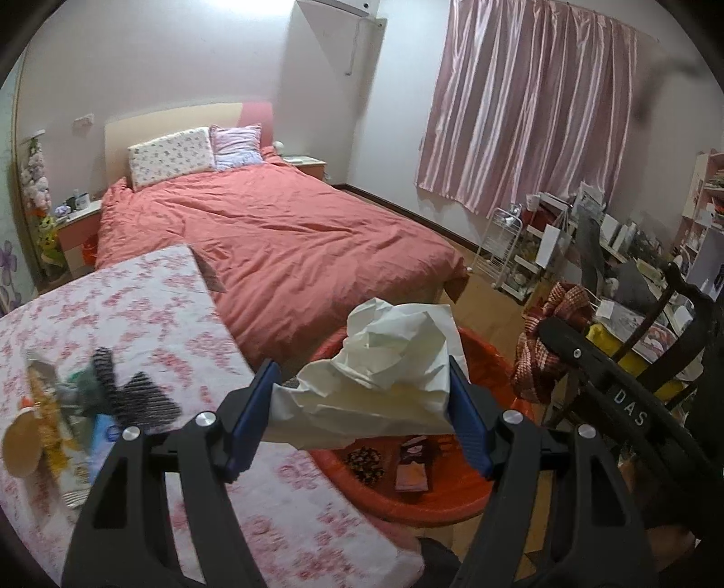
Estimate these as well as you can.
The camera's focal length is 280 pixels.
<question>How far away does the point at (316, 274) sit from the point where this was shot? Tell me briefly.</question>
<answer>Roughly 0.85 metres.</answer>
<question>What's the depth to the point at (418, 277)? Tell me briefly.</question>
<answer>I'd say 1.02 metres.</answer>
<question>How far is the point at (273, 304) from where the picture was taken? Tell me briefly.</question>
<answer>0.71 metres, roughly.</answer>
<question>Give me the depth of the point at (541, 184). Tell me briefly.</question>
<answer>It's roughly 1.66 metres from the lens.</answer>
